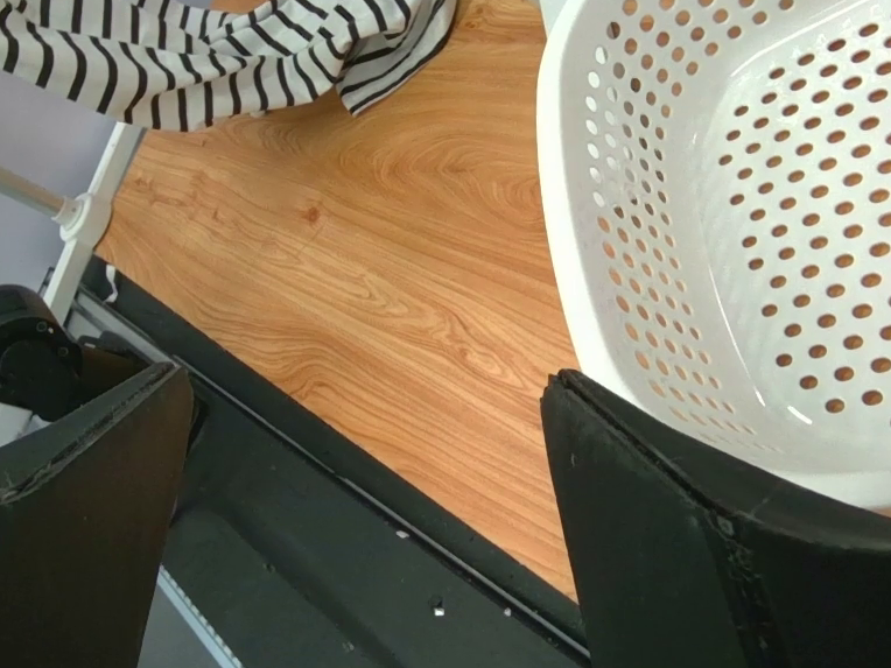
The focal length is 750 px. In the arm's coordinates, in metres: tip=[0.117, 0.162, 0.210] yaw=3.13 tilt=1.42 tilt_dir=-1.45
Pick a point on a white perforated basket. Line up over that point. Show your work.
White perforated basket: pixel (832, 70)
Spot straight below the gripper: (719, 533)
Gap right in the picture ≈ 0.087 m
Gap up in the picture ≈ 0.176 m
Picture right, in the arm's axes = (cos(yaw), sin(yaw)) = (cos(3.13), sin(3.13)) = (-1.000, 0.012)
Picture up, in the arm's axes = (-sin(yaw), cos(yaw)) = (-0.012, -1.000)
Move = gap right × picture right + gap up × picture up = 0.087 × (-1.000, 0.012) + 0.176 × (-0.012, -1.000) = (-0.089, -0.175) m
Target = tip + move = (0.117, 0.162) + (-0.089, -0.175) = (0.028, -0.013) m
Distance to move = √((-0.089)² + (-0.175)²) = 0.196 m
Lined up already (within 0.02 m)? 0.196 ≥ 0.02, so no
